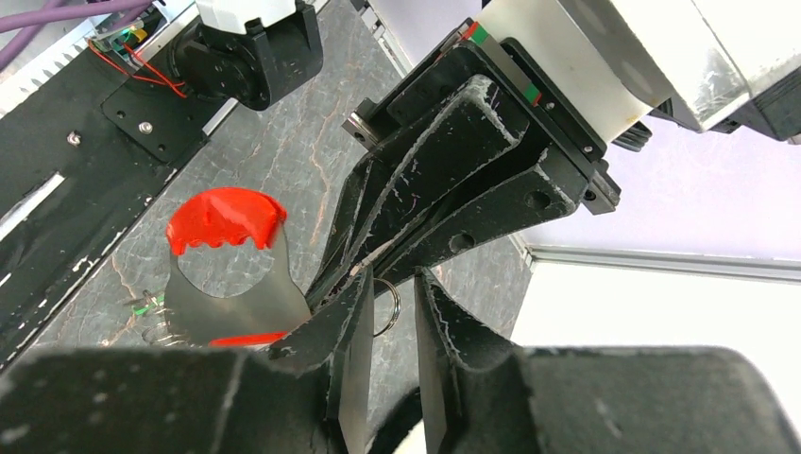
<question>Looking at the image, is the spot at 231,274 situated on the gripper's left or right?</question>
<answer>Left.</answer>
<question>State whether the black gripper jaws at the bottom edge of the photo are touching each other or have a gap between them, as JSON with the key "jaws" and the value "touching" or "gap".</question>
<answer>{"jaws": "gap"}</answer>
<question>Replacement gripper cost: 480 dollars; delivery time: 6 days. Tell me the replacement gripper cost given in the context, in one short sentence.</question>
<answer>The replacement gripper costs 480 dollars.</answer>
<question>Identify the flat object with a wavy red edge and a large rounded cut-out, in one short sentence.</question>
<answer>It looks like a flat hand tool, perhaps a scraper or chopper, with a red grip.</answer>
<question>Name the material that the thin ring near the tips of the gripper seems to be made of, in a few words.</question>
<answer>Shiny metal</answer>
<question>How far ahead along the tool axis is the spot at 231,274 from the TCP in millimetres?</question>
<answer>153 mm.</answer>
